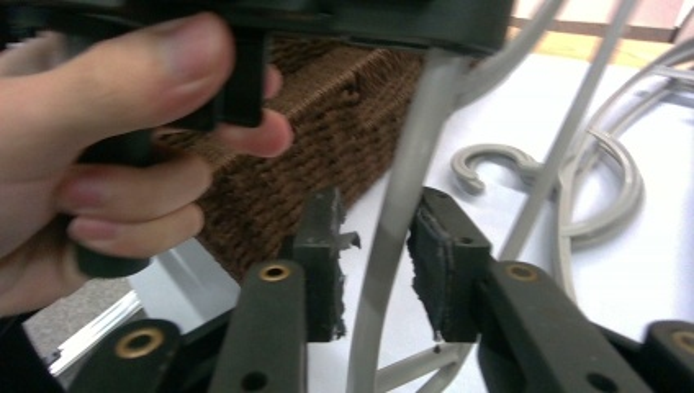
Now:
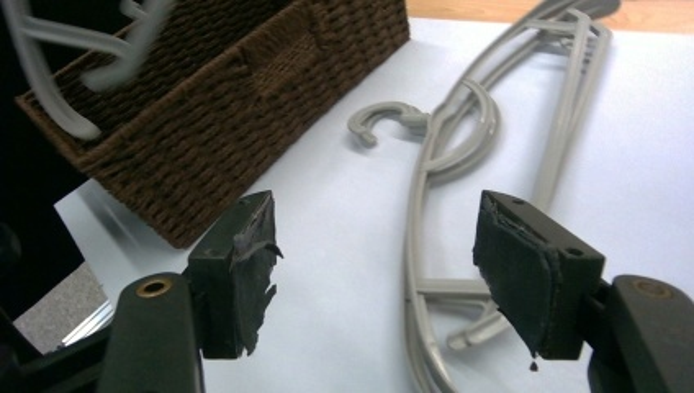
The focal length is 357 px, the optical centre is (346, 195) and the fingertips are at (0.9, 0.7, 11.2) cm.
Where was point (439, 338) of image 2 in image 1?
out of view
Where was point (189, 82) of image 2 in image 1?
[299, 109]
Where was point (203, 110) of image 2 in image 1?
[307, 141]
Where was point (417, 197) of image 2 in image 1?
[561, 264]
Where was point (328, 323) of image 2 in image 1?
out of view
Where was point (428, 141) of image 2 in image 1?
[563, 199]
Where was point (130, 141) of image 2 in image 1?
[231, 175]
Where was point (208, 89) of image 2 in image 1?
[316, 118]
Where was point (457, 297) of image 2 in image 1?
out of view
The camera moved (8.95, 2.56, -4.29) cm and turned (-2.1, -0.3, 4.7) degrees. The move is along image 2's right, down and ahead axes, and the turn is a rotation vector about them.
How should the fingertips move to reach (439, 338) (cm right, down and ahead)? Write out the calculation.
Same point in image 1: out of view, so can't triangulate
Depth by eye ≈ 22.0 cm
Right of the camera = (x − centre x) × depth ÷ focal length = (439 − 346) × 22.0 ÷ 357 = 5.7 cm
Down from the camera = (y − centre y) × depth ÷ focal length = (338 − 195) × 22.0 ÷ 357 = 8.8 cm
Offset = (right, down, depth) − fingertips = (5.7, 8.8, 22.0) − (0.9, 0.7, 11.2) = (4.8, 8.1, 10.8) cm
Would the fingertips close on that exact spot? no
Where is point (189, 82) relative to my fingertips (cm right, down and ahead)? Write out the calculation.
Same point in image 1: (299, 109)
Lens distortion: small
With the camera's turn undone = (299, 109) rotated by (2.1, 0.3, -4.7) degrees = (293, 99)
Shift in x = 293 − 189 = 104 px
Pixels from centre = 293 − 346 = -53 px
Depth = (focal length × move right − pixels from centre × move ahead) ÷ shift = (357 × 8.95 − (-53) × (-4.29)) ÷ 104 = (3195.15 − 227.37) ÷ 104 = 2967.78 ÷ 104 = 28.5 cm
Right of the camera = (x − centre x) × depth ÷ focal length = (189 − 346) × 28.5 ÷ 357 = -12.5 cm
Down from the camera = (y − centre y) × depth ÷ focal length = (82 − 195) × 28.5 ÷ 357 = -9.0 cm
Offset = (right, down, depth) − fingertips = (-12.5, -9.0, 28.5) − (0.9, 0.7, 11.2) = (-13.4, -9.7, 17.3) cm
Would the fingertips close on that exact spot? no
